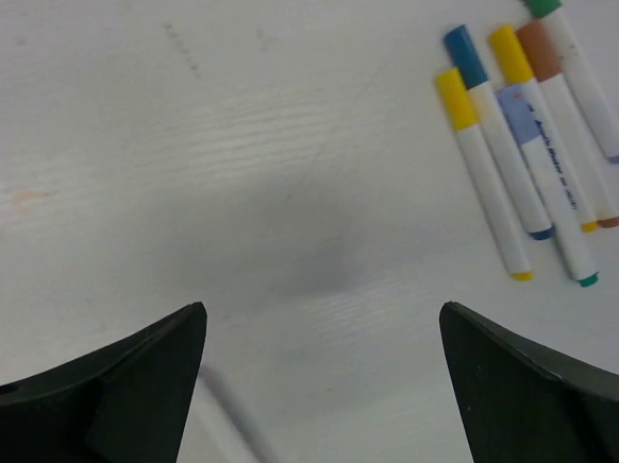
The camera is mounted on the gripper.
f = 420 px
Is the separation between pixel (499, 71) and the camera under 460mm? Return a boolean. -> True
Tell me how far into the scene the blurred white pen at (244, 441) sits, measured from the camera. Use millimeters. A rough figure will do. -> Roughly 233mm.
Where along the depth axis is pixel (501, 357), counting from the camera, in millimeters? A rough figure will do. -> 95mm.
